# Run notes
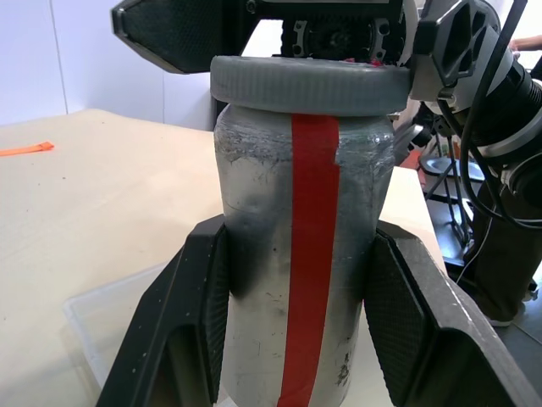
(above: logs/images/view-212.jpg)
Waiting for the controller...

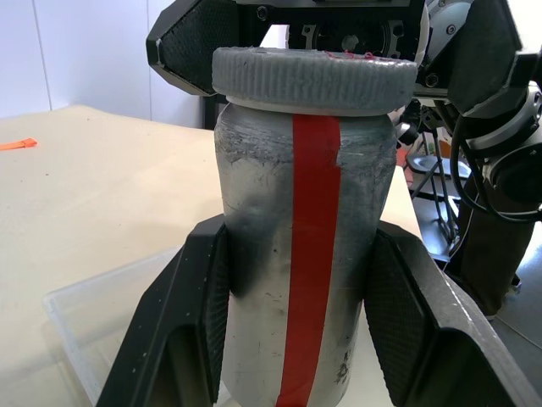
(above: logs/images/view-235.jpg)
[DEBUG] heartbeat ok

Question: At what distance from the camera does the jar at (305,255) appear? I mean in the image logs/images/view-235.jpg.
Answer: It's about 74 millimeters away.

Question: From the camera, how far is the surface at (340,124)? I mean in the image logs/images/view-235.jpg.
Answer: Roughly 66 millimeters.

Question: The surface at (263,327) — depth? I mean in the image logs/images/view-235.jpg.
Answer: Around 84 millimeters.

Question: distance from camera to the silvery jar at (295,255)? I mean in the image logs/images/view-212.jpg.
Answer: Roughly 75 millimeters.

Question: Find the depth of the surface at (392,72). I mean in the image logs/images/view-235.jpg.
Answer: 64 millimeters from the camera.

